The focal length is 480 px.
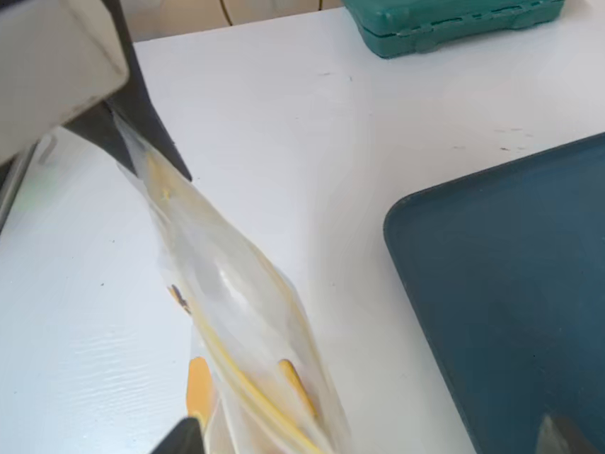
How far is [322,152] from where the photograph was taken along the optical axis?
42.5cm

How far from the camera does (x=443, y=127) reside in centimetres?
41.9

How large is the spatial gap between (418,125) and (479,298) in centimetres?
18.2

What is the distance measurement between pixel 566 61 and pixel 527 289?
0.933 ft

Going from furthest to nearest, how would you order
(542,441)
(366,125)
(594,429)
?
(366,125) → (594,429) → (542,441)

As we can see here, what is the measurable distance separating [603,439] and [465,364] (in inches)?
3.05

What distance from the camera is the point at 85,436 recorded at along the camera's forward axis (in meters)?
0.306

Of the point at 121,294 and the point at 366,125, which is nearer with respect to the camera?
the point at 121,294

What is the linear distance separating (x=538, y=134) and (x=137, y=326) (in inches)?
13.78

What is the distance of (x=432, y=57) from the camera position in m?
0.497

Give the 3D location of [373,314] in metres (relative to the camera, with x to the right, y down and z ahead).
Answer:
(0.049, 0.052, 0.316)

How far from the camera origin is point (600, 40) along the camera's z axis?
473mm

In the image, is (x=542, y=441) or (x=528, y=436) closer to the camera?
(x=542, y=441)

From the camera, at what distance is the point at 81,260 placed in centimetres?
39.3

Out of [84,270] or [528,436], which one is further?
[84,270]

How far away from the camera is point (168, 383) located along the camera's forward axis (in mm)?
316

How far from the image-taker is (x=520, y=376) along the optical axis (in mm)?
270

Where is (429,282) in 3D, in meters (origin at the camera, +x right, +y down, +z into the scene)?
(0.088, 0.034, 0.319)

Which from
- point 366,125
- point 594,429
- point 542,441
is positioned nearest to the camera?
point 542,441

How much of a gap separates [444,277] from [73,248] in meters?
0.287

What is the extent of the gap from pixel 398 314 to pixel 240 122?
25.3cm

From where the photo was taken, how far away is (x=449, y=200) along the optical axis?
359 millimetres

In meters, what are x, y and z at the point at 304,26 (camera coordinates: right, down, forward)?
(0.006, -0.237, 0.582)
